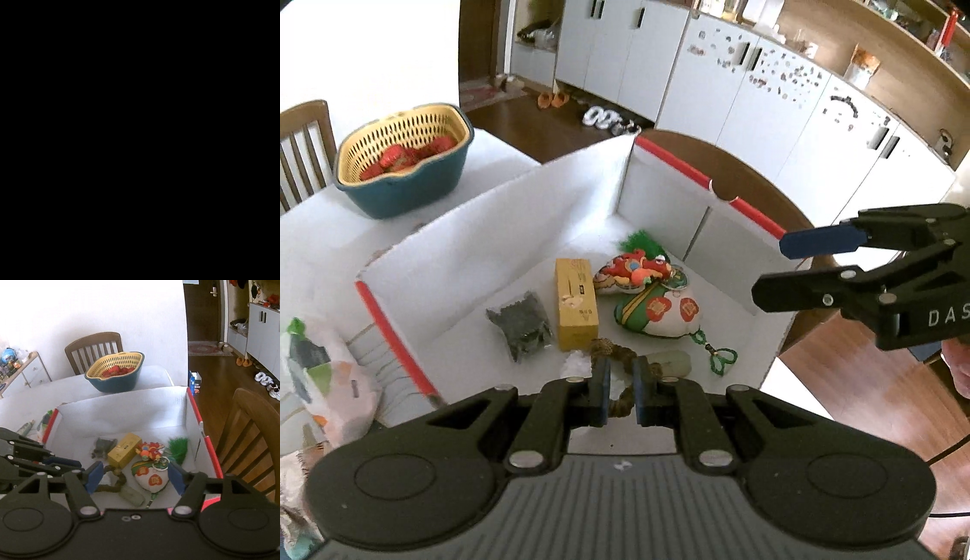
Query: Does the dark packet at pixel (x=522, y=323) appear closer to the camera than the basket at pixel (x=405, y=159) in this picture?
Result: Yes.
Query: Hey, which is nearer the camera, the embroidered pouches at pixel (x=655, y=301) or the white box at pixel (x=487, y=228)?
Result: The white box.
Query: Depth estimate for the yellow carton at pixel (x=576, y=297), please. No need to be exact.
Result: Approx. 27 centimetres.
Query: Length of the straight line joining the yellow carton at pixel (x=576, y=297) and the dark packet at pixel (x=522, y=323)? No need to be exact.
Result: Approx. 5 centimetres.
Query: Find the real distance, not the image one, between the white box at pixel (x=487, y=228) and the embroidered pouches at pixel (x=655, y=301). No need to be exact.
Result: Approx. 15 centimetres.
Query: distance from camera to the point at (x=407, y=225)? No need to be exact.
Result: Approx. 31 centimetres.
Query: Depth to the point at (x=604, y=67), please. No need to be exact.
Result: Approx. 184 centimetres.
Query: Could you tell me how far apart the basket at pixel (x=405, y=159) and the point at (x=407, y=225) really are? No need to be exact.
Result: Approx. 9 centimetres.
